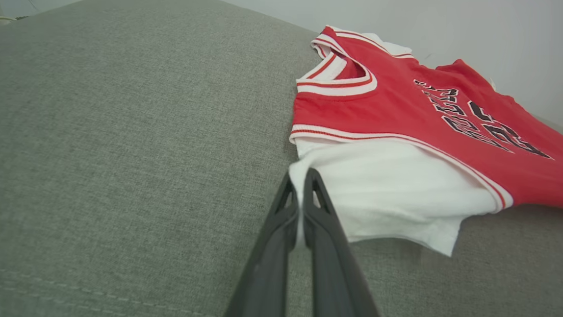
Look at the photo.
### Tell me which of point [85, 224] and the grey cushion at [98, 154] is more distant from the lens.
grey cushion at [98, 154]

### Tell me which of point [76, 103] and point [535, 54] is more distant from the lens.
point [535, 54]

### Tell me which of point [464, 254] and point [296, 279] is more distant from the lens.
point [464, 254]

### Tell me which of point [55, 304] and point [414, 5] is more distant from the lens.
point [414, 5]

